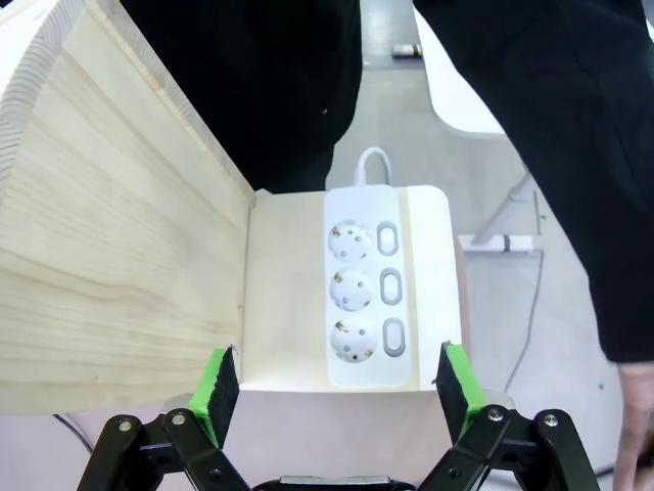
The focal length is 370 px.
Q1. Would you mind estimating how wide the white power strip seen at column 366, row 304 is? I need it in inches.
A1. ~2.6 inches

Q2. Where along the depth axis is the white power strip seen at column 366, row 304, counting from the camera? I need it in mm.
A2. ~300 millimeters

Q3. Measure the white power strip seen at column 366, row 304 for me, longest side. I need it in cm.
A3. ~17.6 centimeters

